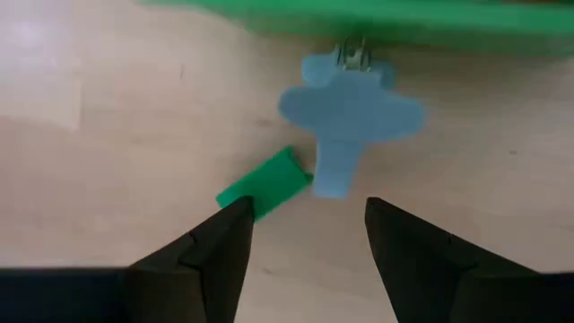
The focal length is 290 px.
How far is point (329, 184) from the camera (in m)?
0.114
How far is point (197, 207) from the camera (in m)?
0.130
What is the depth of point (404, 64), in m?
0.113
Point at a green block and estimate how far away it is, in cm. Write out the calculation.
Location: (278, 179)
Edges: (252, 171), (276, 207)
Size in pixels = sqrt((276 - 252)**2 + (207 - 171)**2) = 43 px
Physical size ~ 1.8 cm
Distance from the camera = focal length * physical size / size in pixels = 290 * 1.8 / 43 = 12.1 cm
